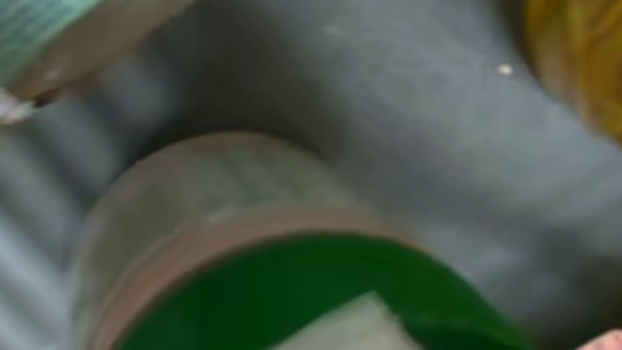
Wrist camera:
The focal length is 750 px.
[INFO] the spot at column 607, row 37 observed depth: 13.6 cm
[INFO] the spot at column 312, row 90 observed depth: 16.2 cm
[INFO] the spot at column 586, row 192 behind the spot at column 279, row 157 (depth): 3.3 cm
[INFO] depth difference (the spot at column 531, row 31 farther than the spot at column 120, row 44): 3.2 cm
